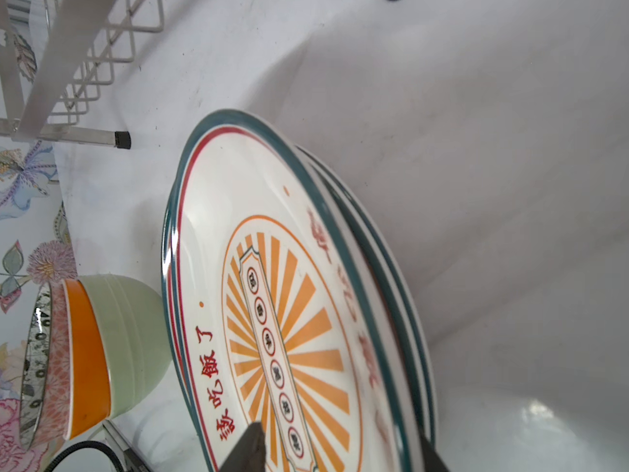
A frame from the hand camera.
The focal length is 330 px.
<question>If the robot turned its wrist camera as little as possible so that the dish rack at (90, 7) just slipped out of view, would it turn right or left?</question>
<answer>Right.</answer>
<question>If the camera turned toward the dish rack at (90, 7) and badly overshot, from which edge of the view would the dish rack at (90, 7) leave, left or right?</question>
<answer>Right.</answer>
